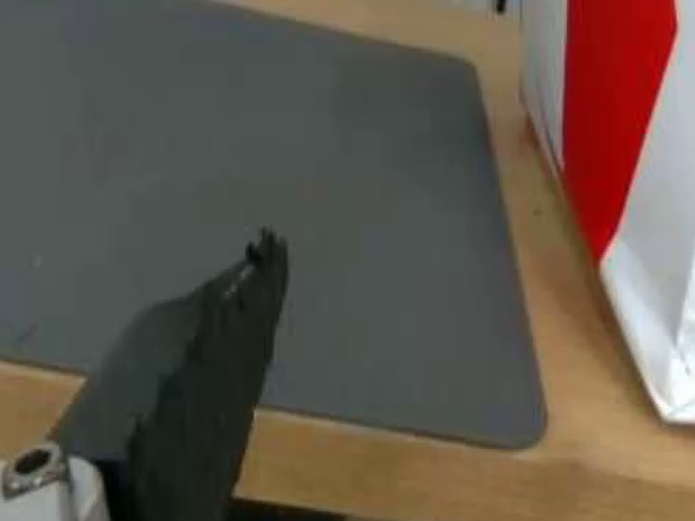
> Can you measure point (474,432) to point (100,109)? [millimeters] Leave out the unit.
223
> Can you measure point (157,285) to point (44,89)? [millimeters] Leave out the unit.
155
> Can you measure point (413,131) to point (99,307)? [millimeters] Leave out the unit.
204
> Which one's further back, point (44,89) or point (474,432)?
point (44,89)
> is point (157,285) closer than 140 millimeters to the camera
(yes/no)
No
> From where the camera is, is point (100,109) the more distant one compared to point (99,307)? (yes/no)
Yes
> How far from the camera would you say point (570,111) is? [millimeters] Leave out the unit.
235
